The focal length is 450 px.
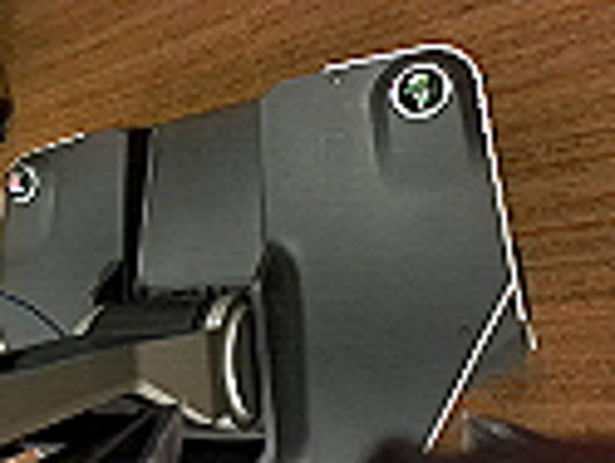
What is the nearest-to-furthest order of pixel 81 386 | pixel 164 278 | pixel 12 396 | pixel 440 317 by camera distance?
pixel 12 396 < pixel 81 386 < pixel 440 317 < pixel 164 278

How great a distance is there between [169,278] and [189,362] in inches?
8.47

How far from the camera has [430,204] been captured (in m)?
0.435

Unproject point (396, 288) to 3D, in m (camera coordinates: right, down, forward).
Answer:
(0.083, 0.054, 0.429)

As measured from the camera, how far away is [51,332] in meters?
0.545

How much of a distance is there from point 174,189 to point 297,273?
22.7 cm

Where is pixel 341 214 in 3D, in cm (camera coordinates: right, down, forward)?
(3.4, -1.8, 45.6)

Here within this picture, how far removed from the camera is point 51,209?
0.592m

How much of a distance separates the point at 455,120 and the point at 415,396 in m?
0.262

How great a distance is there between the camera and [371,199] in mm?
451

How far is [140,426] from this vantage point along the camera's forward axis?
133mm

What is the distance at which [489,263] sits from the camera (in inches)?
16.22

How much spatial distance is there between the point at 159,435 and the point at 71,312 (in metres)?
0.499

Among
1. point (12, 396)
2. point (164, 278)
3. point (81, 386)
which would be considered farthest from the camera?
point (164, 278)

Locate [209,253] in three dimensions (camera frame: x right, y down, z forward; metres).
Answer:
(-0.119, 0.027, 0.529)

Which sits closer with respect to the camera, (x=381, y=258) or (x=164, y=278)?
(x=381, y=258)

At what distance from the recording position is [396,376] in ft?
1.393

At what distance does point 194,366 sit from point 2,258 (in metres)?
0.431

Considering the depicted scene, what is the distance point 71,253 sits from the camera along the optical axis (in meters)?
0.564

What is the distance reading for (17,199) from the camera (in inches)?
23.88

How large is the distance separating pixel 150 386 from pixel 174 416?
19.5cm

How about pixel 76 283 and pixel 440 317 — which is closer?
pixel 440 317
